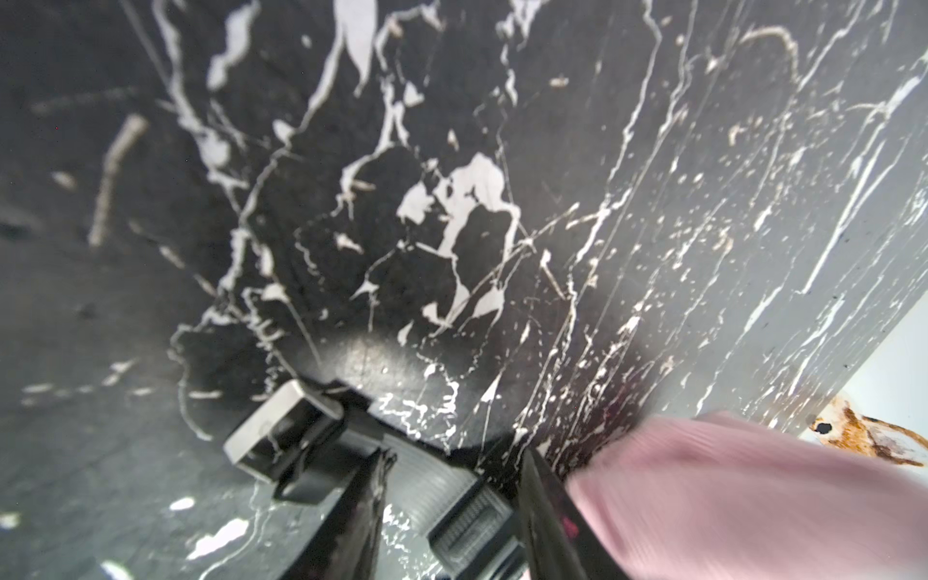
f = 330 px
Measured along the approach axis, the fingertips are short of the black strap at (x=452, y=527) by 0.2 inches.
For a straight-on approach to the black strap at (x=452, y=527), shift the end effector 0.1 inches to the left and 1.5 inches down.
